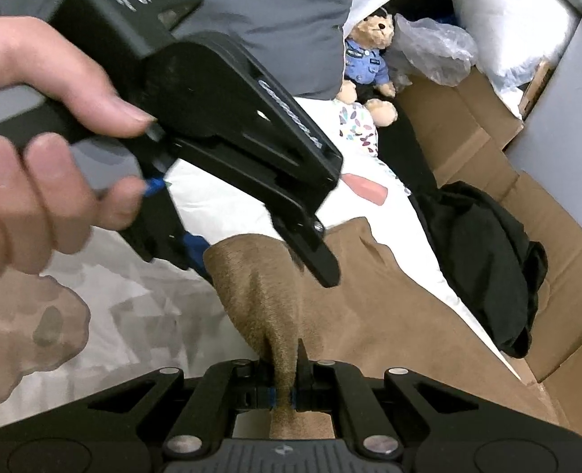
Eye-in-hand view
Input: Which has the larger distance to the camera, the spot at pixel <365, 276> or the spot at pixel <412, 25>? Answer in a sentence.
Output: Ranking the spot at pixel <365, 276> and the spot at pixel <412, 25> by depth, the farther comes out as the spot at pixel <412, 25>.
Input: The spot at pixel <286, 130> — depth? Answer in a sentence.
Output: The camera sees the spot at pixel <286, 130> at a depth of 11.1 cm.
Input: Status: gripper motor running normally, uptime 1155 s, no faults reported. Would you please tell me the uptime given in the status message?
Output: The reported uptime is 1155 s.
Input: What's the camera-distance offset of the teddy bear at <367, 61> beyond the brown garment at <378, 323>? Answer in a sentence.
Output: With the brown garment at <378, 323> set to zero depth, the teddy bear at <367, 61> sits at 32.1 cm.
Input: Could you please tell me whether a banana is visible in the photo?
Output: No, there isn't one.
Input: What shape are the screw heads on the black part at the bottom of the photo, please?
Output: They are round.
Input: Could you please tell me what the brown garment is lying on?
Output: The brown garment is lying on a pale printed sheet.
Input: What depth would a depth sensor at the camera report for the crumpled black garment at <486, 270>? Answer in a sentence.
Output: The camera is separated from the crumpled black garment at <486, 270> by 41.4 cm.
